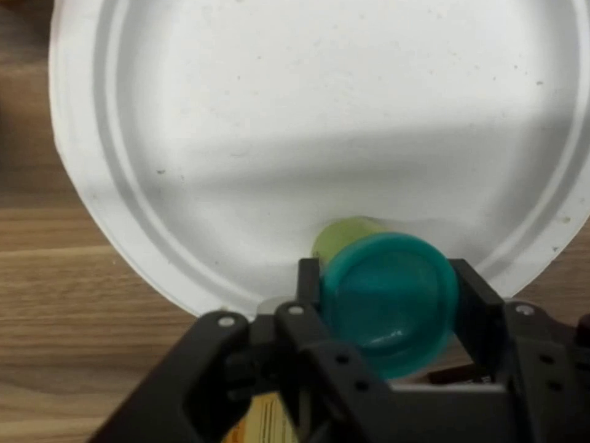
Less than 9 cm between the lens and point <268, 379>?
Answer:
Nope
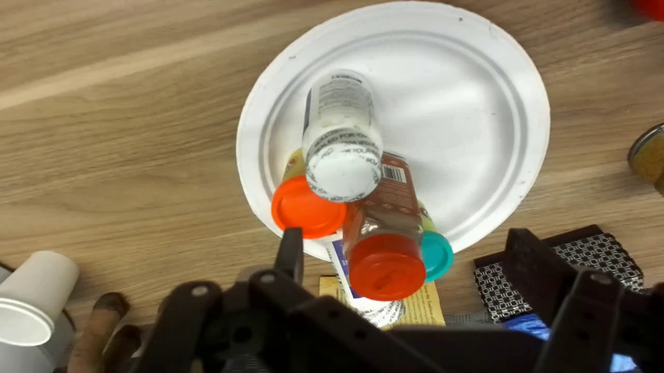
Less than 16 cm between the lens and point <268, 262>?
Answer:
Nope
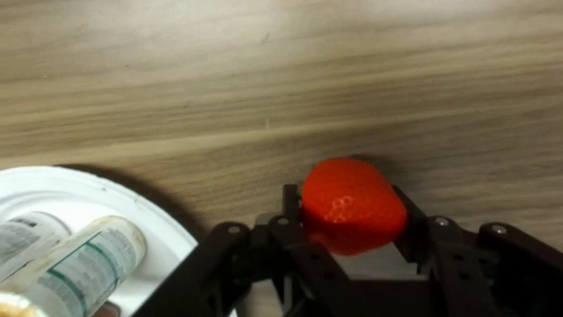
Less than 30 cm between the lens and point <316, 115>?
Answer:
Yep
